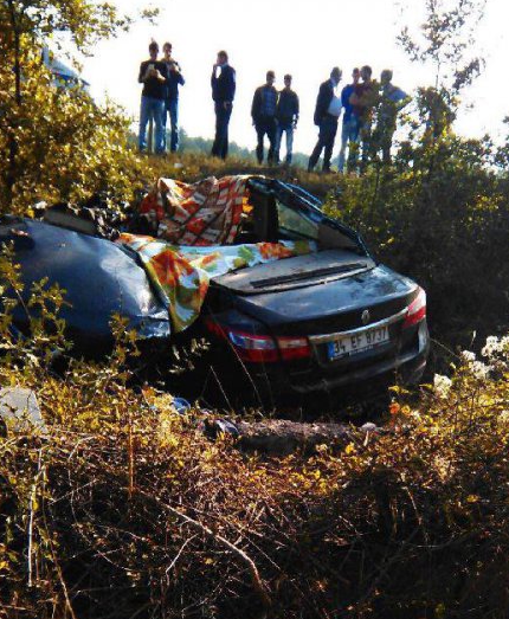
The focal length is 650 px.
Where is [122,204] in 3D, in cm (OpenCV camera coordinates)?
(-122, -97, 600)

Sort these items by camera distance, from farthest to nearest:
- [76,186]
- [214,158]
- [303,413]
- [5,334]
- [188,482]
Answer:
1. [214,158]
2. [76,186]
3. [303,413]
4. [5,334]
5. [188,482]

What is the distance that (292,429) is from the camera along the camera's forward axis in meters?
3.55

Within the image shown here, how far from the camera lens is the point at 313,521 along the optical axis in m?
2.43

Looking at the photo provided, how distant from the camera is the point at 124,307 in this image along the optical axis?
386cm

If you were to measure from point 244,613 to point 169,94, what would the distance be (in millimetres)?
11462

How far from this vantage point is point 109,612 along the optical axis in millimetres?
2092

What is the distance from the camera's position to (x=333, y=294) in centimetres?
427

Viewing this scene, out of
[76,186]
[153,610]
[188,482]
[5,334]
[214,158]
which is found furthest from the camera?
[214,158]

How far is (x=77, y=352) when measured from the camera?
357 cm

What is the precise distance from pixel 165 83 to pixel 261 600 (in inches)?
434

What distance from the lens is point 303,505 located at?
8.23 feet

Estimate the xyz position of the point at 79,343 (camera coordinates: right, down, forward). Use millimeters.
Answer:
(-963, 189, 3586)

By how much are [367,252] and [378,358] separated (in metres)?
1.29

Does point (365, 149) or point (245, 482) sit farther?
point (365, 149)

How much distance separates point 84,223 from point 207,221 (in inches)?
54.6

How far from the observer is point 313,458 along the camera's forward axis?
9.28 ft

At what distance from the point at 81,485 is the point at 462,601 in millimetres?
1420

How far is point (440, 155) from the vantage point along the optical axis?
7483 mm

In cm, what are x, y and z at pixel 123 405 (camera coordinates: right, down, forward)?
(-53, 39, 263)

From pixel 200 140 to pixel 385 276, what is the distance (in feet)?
76.2

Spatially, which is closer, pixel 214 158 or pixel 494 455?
pixel 494 455

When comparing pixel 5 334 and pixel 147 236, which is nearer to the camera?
pixel 5 334
